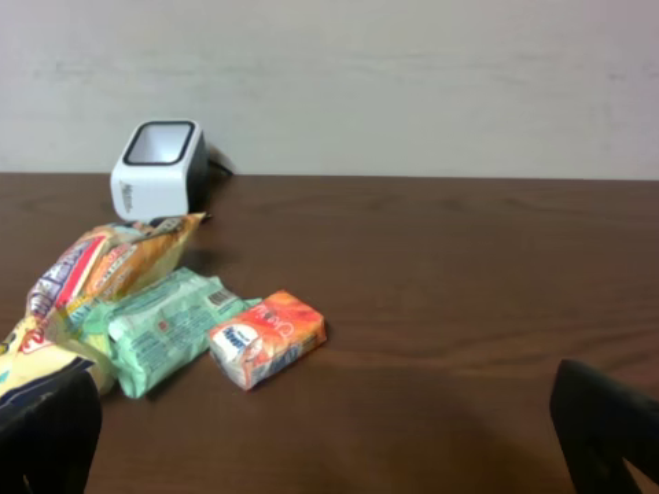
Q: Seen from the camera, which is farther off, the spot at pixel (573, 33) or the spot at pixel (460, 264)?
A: The spot at pixel (573, 33).
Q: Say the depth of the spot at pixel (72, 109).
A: 23.4 inches.
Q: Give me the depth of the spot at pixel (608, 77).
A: 20.9 inches.
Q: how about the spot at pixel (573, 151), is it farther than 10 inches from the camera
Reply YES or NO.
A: YES.
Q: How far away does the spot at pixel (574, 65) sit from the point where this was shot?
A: 20.7 inches.
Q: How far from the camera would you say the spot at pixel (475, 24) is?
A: 20.2 inches.
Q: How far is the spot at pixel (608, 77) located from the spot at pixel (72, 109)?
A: 27.0 inches.
